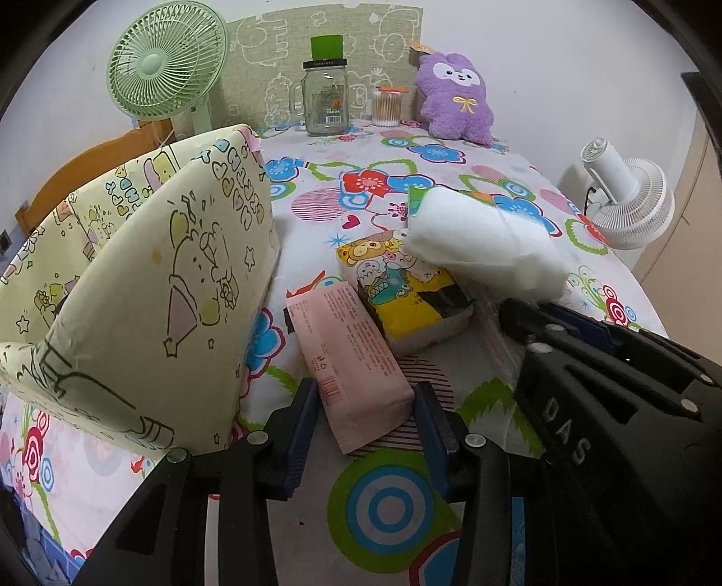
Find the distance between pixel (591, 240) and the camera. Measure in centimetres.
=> I'd say 22.0cm.
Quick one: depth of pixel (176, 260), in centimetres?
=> Estimated at 7.1cm.
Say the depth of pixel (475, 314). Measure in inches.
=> 5.7in.
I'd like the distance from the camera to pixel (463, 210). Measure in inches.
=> 5.3in, roughly.
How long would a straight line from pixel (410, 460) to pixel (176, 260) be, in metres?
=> Around 0.119m.
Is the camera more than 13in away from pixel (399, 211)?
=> Nope
